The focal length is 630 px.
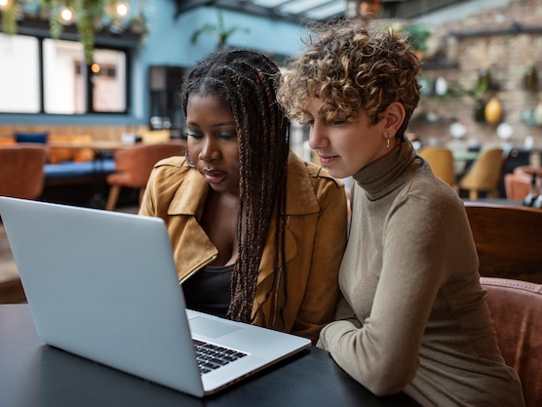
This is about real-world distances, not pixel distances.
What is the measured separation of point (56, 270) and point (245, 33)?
35.9 ft

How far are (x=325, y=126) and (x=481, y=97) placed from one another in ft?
30.7

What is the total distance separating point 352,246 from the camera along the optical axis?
1.16m

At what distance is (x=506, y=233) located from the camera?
6.35 feet

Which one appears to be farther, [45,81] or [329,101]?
[45,81]

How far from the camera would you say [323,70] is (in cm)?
102

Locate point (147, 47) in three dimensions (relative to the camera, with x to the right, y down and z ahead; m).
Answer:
(-1.93, -2.45, 9.95)

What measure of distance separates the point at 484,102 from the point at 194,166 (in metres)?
9.12

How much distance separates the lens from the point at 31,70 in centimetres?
867

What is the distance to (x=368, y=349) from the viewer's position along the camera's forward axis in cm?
90

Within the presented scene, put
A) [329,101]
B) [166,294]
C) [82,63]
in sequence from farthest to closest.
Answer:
[82,63], [329,101], [166,294]

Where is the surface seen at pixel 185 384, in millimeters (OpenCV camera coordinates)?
(-114, 241, 847)

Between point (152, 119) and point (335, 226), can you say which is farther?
point (152, 119)

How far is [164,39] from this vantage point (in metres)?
10.2

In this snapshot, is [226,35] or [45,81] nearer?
[45,81]

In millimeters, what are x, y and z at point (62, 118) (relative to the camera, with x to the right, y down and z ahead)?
(-2927, -1193, 8931)

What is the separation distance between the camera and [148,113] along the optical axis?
10.1 meters

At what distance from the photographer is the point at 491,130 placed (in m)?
9.78

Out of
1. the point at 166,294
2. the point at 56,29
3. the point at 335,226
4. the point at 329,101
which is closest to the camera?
the point at 166,294

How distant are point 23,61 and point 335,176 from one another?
847 centimetres

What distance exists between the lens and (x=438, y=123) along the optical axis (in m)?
10.2

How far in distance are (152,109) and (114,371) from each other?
9.46 meters

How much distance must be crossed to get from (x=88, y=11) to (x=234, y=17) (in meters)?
7.22
